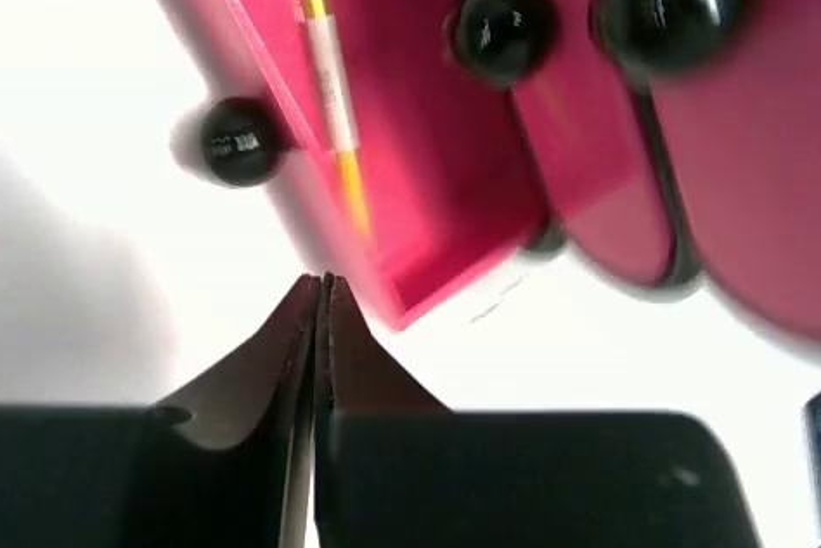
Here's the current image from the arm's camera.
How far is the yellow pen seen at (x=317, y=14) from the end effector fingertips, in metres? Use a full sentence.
The gap from the gripper tips to the yellow pen seen at (x=317, y=14) is around 0.130 m.
